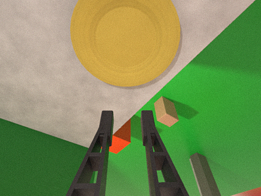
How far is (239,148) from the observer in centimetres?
224.5

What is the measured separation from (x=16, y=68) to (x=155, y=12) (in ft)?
1.049

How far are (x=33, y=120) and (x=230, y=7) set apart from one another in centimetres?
54.7

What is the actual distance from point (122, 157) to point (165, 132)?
0.882m

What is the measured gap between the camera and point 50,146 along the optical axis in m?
0.479

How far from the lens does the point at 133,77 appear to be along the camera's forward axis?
1.119 ft

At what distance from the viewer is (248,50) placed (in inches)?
49.33

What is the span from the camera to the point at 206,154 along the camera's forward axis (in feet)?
7.680

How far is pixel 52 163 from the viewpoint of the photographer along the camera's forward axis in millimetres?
450

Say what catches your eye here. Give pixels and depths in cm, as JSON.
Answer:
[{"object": "plate", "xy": [125, 39], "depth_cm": 29.3}]

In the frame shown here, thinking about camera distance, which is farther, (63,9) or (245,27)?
(245,27)

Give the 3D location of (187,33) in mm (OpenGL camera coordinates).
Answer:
(109, 123, -292)

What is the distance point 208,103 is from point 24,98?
66.33 inches

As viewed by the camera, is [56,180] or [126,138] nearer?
[56,180]

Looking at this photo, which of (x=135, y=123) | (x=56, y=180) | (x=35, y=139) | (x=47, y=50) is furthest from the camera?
(x=135, y=123)

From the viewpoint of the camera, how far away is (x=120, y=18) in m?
0.270

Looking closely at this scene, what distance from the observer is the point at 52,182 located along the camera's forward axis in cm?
42.1

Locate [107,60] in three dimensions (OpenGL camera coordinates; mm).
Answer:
(-48, 80, -322)
